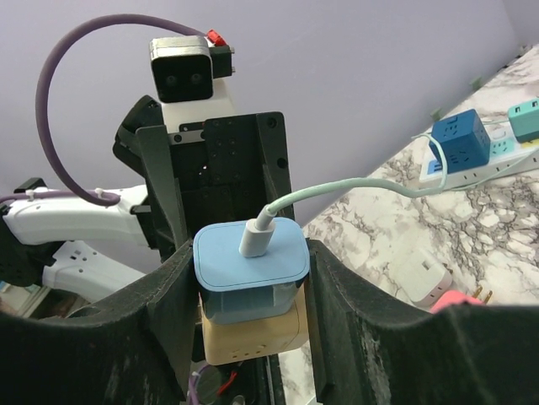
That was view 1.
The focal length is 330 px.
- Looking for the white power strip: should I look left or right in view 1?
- Right.
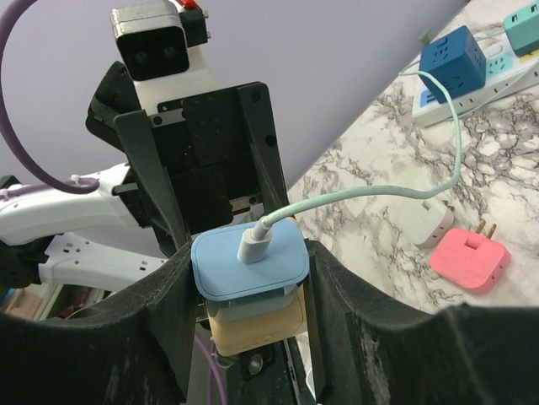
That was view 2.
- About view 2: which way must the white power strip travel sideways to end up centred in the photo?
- Left.
